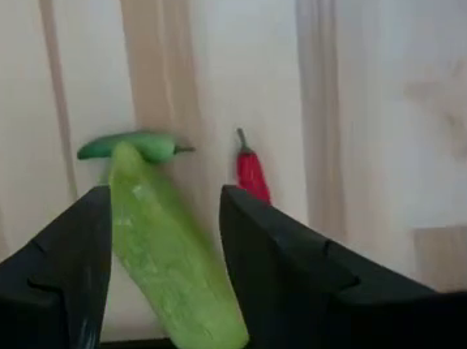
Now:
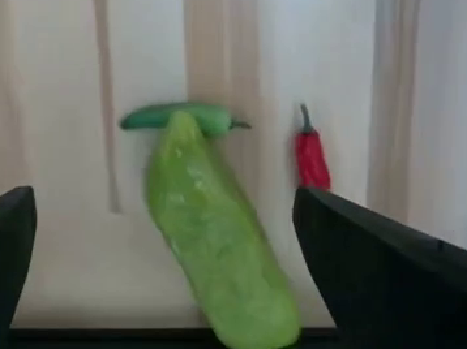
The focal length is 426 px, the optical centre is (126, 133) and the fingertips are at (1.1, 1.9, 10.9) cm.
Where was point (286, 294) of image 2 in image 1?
[231, 304]
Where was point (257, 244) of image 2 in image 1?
[202, 259]
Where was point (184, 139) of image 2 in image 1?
[127, 168]
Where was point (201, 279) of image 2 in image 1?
[154, 294]
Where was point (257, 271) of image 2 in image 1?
[203, 283]
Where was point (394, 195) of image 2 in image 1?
[332, 207]
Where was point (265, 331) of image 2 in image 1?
[216, 338]
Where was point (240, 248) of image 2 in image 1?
[186, 263]
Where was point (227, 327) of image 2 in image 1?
[182, 336]
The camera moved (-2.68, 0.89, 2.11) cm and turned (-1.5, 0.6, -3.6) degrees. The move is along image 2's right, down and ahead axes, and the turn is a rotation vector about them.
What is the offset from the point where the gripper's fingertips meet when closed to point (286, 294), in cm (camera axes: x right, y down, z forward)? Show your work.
Same point in image 1: (231, 304)
Lens distortion: small
Without the rotation = (231, 304) rotated by (1.5, -0.6, 3.6) degrees = (215, 297)
Shift in x = 215 - 286 = -71 px
Pixels from centre = 215 - 126 = 89 px
Depth = (focal length * move right - pixels from centre * move ahead) / shift = (426 * (-2.68) - 89 * 2.11) / (-71) = (-1141.68 - 187.79) / (-71) = -1329.47 / (-71) = 18.7 cm
Right of the camera ≈ 7.1 cm
Down from the camera ≈ 7.2 cm
From the fingertips = (right, down, depth) - fingertips = (7.1, 7.2, 18.7) - (1.1, 1.9, 10.9) = (6.0, 5.3, 7.8) cm
Would the fingertips close on that exact spot? no
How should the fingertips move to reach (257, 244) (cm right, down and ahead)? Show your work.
Same point in image 1: (202, 259)
Lens distortion: small
Without the rotation = (202, 259) rotated by (1.5, -0.6, 3.6) degrees = (189, 251)
Shift in x = 189 - 257 = -68 px
Pixels from centre = 189 - 126 = 63 px
Depth = (focal length * move right - pixels from centre * move ahead) / shift = (426 * (-2.68) - 63 * 2.11) / (-68) = (-1141.68 - 132.93) / (-68) = -1274.61 / (-68) = 18.7 cm
Right of the camera = (x - centre x) * depth / focal length = (257 - 126) * 18.7 / 426 = 5.8 cm
Down from the camera = (y - centre y) * depth / focal length = (244 - 133) * 18.7 / 426 = 4.9 cm
From the fingertips = (right, down, depth) - fingertips = (5.8, 4.9, 18.7) - (1.1, 1.9, 10.9) = (4.7, 3.0, 7.8) cm
Would the fingertips close on that exact spot? no
